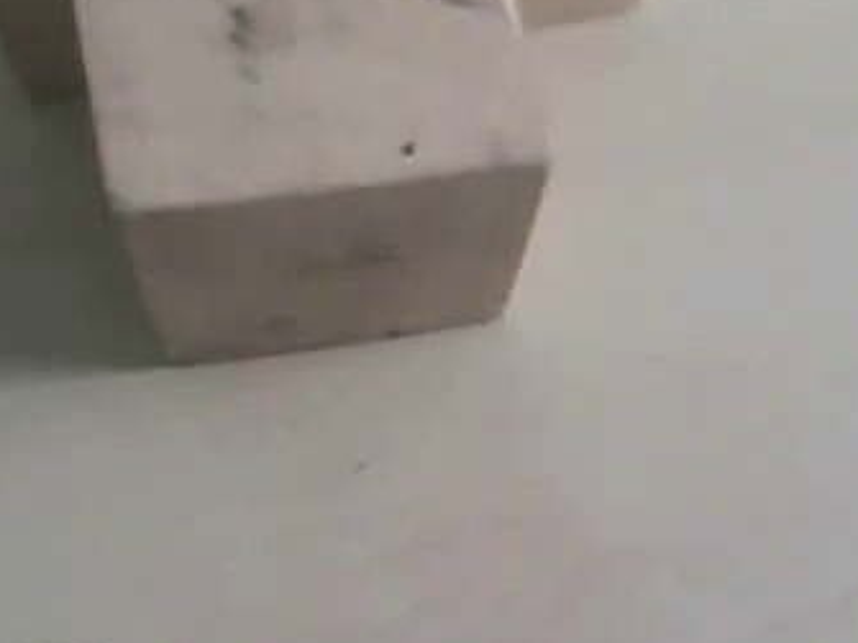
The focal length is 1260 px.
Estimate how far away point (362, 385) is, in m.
0.145
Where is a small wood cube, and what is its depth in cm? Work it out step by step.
Pixel: (300, 103)
Opposite edges: (93, 124), (531, 56)
Size in the image = √((531 − 93)² + (124 − 56)²) = 443 px
Physical size ≈ 4.0 cm
Distance = focal length × physical size ÷ size in the image = 1260 × 4.0 ÷ 443 = 11.4 cm
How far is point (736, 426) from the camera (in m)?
0.147
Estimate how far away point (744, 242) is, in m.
0.154
